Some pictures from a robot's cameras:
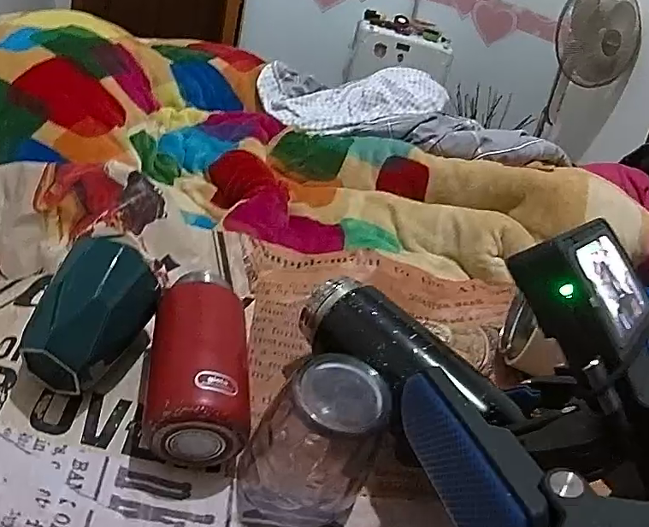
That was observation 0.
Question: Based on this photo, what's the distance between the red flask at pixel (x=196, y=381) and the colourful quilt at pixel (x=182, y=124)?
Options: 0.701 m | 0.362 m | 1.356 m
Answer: 0.701 m

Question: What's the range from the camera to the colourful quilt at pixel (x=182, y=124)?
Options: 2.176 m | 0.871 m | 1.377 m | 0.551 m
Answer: 0.871 m

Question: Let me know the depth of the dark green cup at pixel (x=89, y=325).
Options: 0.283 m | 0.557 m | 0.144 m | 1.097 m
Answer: 0.283 m

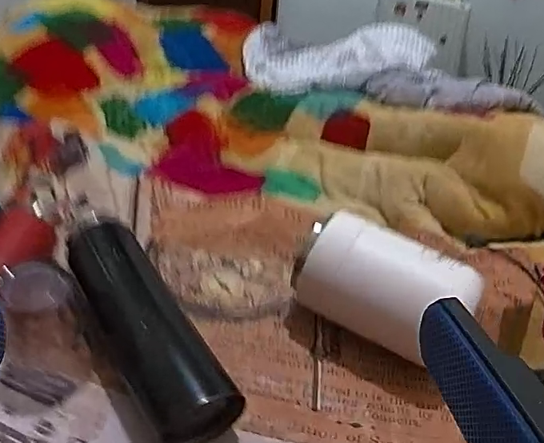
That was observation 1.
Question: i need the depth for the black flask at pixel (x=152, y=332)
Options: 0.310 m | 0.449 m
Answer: 0.310 m

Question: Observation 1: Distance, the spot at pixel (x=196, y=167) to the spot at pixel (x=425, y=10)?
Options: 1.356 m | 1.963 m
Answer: 1.356 m

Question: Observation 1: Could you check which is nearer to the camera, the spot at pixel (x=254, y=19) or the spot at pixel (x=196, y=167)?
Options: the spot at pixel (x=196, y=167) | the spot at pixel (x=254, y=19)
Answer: the spot at pixel (x=196, y=167)

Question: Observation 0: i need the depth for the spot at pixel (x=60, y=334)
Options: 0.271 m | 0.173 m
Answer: 0.271 m

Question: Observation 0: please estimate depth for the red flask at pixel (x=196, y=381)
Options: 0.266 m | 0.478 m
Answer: 0.266 m

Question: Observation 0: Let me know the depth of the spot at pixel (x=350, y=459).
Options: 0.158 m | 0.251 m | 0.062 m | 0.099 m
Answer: 0.251 m

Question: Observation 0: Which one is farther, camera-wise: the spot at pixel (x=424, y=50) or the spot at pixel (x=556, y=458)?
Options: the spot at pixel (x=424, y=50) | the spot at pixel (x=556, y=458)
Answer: the spot at pixel (x=424, y=50)

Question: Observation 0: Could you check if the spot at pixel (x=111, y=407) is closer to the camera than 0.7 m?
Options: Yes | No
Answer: Yes

